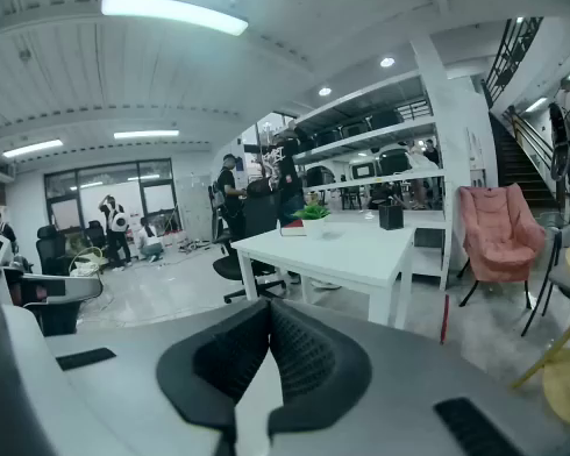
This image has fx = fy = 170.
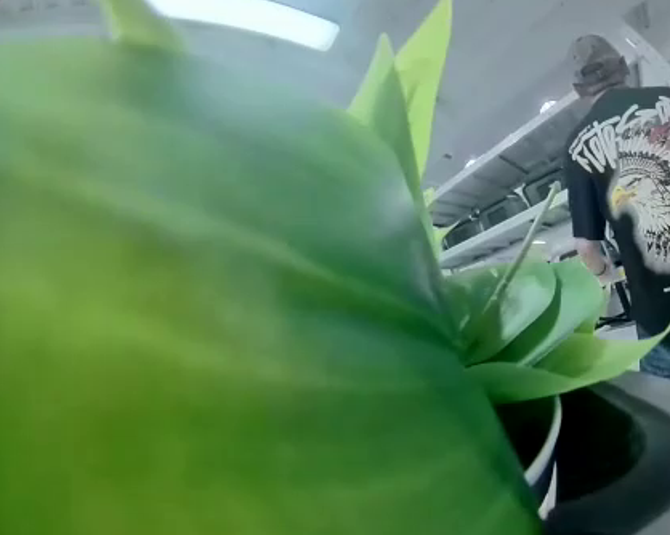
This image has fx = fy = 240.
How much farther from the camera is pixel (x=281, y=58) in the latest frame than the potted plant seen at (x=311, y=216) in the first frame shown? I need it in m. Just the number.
0.61
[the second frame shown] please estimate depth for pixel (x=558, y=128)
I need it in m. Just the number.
0.85
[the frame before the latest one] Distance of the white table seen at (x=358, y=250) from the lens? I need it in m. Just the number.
0.64
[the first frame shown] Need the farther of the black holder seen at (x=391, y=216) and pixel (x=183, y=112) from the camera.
pixel (x=183, y=112)
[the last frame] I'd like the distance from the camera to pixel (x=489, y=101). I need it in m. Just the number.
1.68
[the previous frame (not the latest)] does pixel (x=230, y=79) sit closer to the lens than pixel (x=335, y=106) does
Nope.
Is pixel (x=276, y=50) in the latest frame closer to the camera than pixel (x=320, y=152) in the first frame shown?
Yep.
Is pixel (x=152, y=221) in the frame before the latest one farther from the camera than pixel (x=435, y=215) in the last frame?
Yep.
